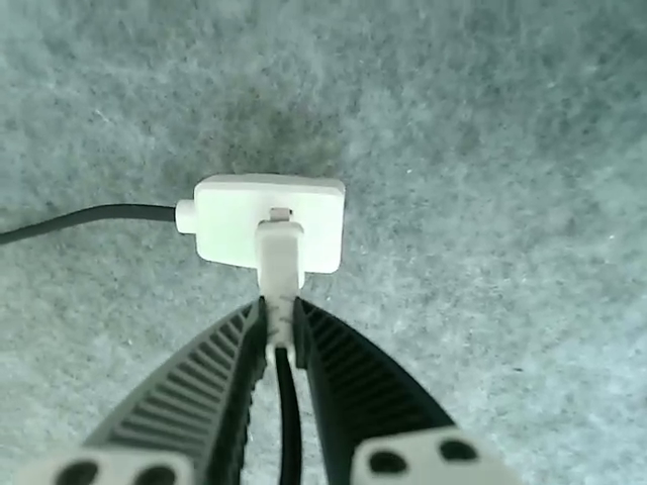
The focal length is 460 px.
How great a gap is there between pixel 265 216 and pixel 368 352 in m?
0.05

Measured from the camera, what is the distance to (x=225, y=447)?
0.08 metres

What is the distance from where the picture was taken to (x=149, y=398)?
9.4 centimetres

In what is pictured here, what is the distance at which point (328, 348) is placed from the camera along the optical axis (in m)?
0.11

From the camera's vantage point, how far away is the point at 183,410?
0.294ft

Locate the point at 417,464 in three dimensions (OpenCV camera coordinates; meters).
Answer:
(0.016, 0.036, 0.074)

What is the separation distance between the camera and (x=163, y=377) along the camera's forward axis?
0.10 m

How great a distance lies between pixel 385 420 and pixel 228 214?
0.08 m

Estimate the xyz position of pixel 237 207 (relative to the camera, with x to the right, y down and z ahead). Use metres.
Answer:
(-0.023, -0.009, 0.137)

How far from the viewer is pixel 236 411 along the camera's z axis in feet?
0.30

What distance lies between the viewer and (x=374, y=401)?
92 millimetres

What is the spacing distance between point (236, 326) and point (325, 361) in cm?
2.6

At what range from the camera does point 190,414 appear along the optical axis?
0.09 metres

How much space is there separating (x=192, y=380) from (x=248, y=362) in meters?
0.01

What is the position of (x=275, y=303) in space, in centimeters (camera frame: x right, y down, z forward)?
(-1.1, 1.9, 13.4)

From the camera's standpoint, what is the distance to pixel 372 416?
0.287 ft

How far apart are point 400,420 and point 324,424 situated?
0.01 metres
